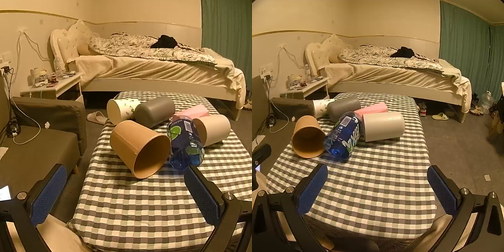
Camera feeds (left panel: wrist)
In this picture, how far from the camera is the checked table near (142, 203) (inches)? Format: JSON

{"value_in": 8.0}

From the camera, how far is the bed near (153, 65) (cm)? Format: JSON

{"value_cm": 123.9}

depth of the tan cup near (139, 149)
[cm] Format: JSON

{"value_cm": 20.7}

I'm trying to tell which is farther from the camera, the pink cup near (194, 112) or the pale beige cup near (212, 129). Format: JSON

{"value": "pink cup"}

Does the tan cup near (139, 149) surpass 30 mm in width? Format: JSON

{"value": true}

